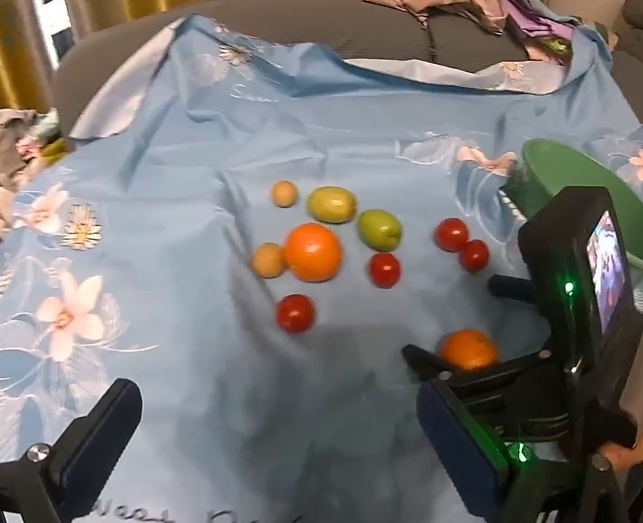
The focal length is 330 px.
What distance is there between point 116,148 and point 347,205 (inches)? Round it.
roughly 14 inches

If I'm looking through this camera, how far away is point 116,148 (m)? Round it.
roughly 0.39 meters

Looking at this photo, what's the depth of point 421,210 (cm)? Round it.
roughly 32 centimeters

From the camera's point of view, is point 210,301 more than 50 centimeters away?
nope

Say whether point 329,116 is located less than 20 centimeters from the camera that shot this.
nope

